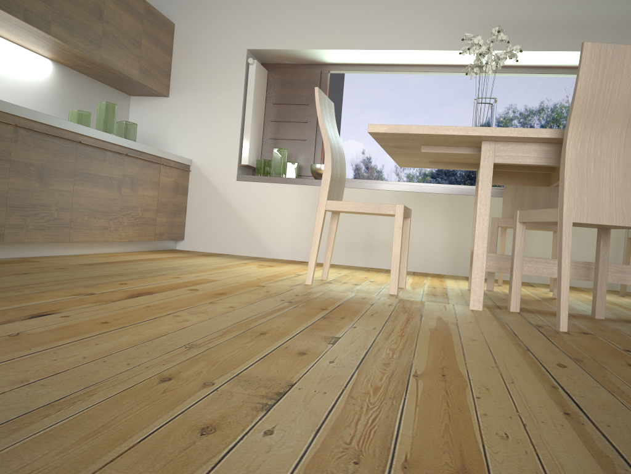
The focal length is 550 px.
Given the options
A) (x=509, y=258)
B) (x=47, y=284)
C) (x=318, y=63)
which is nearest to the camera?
(x=47, y=284)

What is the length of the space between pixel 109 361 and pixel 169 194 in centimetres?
352

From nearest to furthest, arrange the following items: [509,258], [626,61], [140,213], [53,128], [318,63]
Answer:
[626,61], [509,258], [53,128], [140,213], [318,63]

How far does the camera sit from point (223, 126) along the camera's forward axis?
477 cm

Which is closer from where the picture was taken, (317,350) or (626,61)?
(317,350)

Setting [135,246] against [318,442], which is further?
[135,246]

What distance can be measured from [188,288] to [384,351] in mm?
1145

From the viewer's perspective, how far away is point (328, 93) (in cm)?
501

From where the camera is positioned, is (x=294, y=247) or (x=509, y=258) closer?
(x=509, y=258)

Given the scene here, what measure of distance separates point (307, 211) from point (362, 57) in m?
1.42

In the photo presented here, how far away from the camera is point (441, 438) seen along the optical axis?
32.1 inches

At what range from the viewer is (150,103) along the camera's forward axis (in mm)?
4925

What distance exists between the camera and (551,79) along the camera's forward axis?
15.1ft

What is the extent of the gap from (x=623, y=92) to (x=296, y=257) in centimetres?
304

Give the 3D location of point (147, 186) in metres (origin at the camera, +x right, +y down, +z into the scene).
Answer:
(-1.28, -0.26, 4.15)

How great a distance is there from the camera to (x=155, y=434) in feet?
2.45

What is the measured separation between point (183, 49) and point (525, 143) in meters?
3.51

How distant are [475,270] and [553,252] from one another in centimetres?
147

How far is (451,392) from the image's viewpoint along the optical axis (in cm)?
106

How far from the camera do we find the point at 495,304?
2572mm

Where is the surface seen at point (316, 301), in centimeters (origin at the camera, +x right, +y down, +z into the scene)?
(0, 32, 220)

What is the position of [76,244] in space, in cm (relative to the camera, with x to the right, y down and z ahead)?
(-152, 15, 349)

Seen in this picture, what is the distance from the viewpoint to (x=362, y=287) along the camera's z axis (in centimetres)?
285
